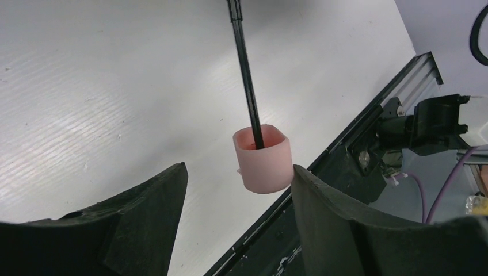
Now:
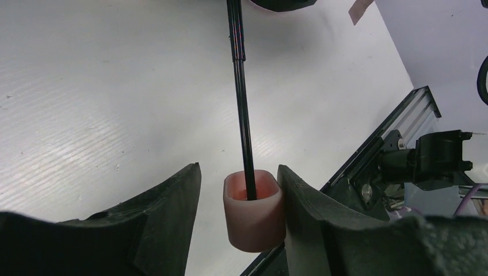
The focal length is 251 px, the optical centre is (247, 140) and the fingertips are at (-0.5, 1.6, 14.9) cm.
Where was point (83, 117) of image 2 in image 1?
[83, 88]
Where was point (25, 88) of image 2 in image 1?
[22, 60]
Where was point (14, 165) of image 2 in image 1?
[20, 136]
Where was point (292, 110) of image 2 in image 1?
[290, 78]
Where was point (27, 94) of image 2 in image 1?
[25, 66]
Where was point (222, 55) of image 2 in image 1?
[220, 24]
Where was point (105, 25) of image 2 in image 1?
out of view
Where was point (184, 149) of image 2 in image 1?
[184, 118]
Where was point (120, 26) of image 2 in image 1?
out of view
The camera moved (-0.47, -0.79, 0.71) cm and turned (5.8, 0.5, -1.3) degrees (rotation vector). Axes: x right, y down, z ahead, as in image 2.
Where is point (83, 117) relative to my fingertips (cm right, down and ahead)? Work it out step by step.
Same point in image 1: (83, 88)
Lens distortion: small
Corrected for the turn = (83, 88) rotated by (-5.8, -0.5, 1.3) degrees = (84, 110)
Disparity in y = 110 − 117 = -7 px, too small to triangulate
Depth by eye ≈ 25.4 cm
Right of the camera ≈ -16.8 cm
Down from the camera ≈ -2.4 cm
From the fingertips = (right, down, depth) − fingertips = (-16.8, -2.4, 25.4) − (-0.5, 1.6, 14.9) = (-16.3, -4.0, 10.5) cm
Between the fingers? no
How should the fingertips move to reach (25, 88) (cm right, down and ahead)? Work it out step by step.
Same point in image 1: (22, 60)
Lens distortion: small
Corrected for the turn = (22, 60) rotated by (-5.8, -0.5, 1.3) degrees = (26, 82)
Disparity in y = 82 − 88 = -6 px, too small to triangulate
Depth by eye ≈ 23.4 cm
Right of the camera ≈ -21.1 cm
Down from the camera ≈ -5.0 cm
From the fingertips = (right, down, depth) − fingertips = (-21.1, -5.0, 23.4) − (-0.5, 1.6, 14.9) = (-20.6, -6.6, 8.5) cm
Between the fingers? no
